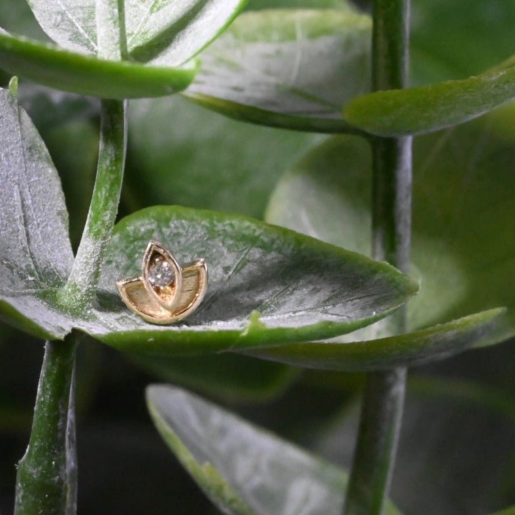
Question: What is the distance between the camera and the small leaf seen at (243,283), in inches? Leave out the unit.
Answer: 3.9

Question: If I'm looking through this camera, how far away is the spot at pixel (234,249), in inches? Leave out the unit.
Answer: 3.9

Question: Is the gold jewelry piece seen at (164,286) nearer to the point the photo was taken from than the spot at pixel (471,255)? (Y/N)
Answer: Y

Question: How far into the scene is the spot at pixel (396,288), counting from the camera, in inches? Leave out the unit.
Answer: 3.7

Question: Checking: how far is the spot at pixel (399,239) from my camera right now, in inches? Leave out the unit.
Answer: 4.3

